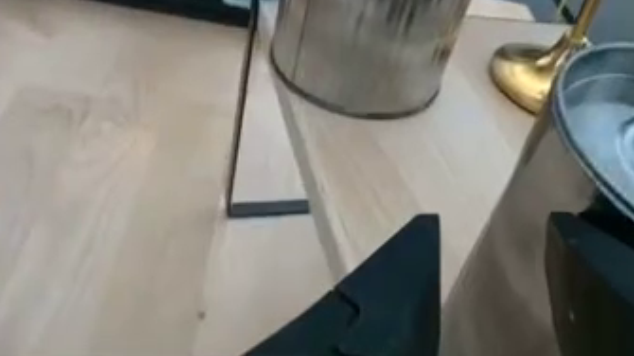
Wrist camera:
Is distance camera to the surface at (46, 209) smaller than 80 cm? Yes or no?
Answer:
Yes.
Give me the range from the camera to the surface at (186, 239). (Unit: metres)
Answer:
0.379 m.
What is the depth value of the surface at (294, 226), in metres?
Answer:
0.401 m.
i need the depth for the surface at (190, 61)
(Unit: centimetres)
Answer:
51.1 cm.
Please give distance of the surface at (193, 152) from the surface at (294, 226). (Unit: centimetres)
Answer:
8.9 cm.
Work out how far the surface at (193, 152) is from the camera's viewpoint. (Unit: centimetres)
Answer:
43.4 cm.
